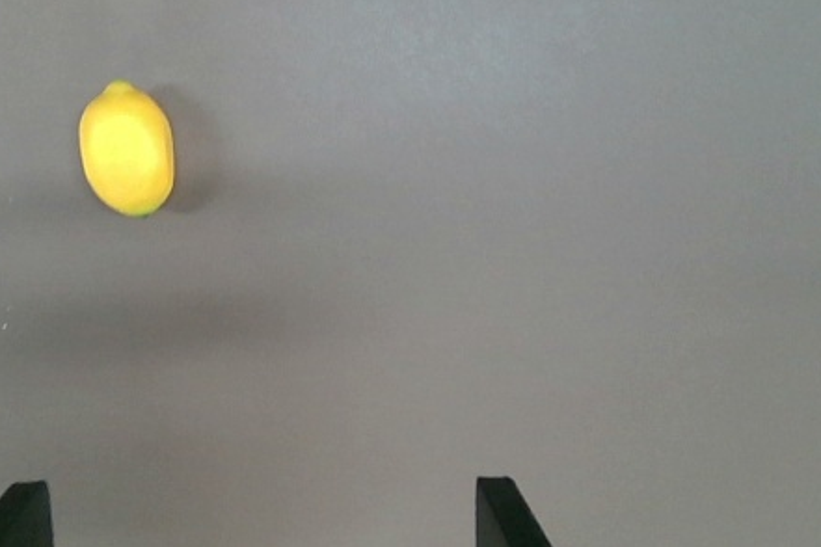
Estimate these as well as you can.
| fingertips to the lemon | 34.1 cm |
